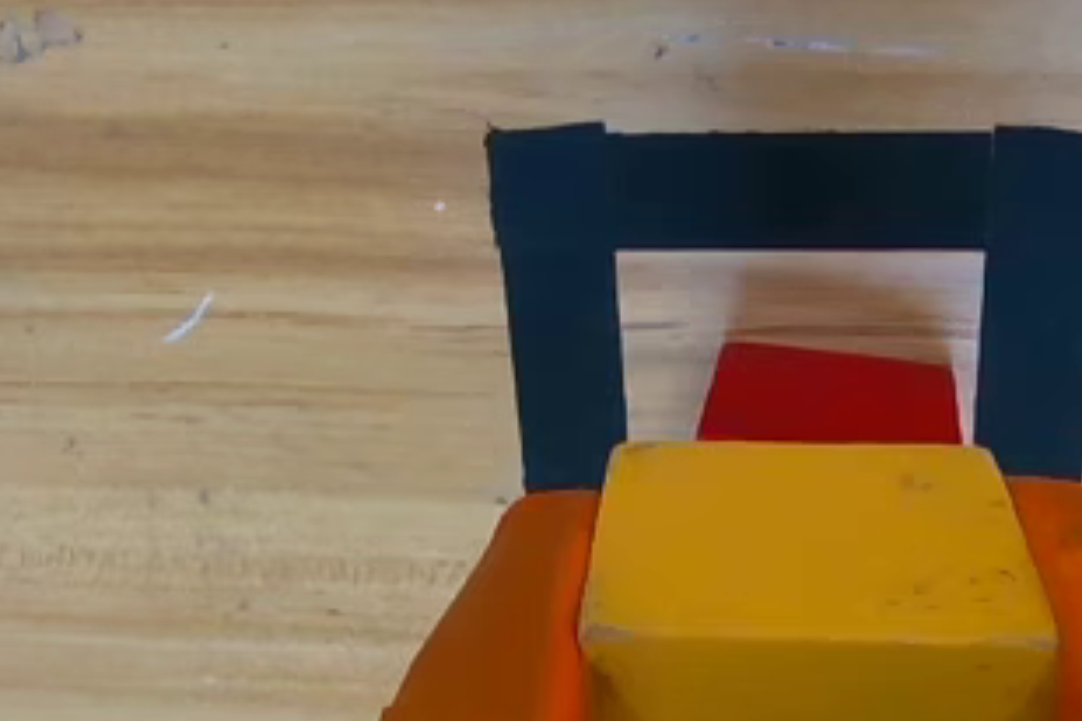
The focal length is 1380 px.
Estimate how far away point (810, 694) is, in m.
0.12
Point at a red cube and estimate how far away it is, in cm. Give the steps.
Pixel: (835, 393)
Edges: (714, 388), (959, 399)
Apparent size = sqrt((959 - 714)**2 + (399 - 388)**2) = 245 px
Real size ~ 4.1 cm
Distance from the camera = focal length * real size / apparent size = 1380 * 4.1 / 245 = 23.1 cm
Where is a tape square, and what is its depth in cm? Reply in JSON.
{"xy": [555, 306], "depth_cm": 23.9}
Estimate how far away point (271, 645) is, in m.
0.28
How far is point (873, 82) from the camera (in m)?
0.22
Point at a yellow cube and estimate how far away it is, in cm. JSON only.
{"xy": [817, 603], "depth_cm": 11.8}
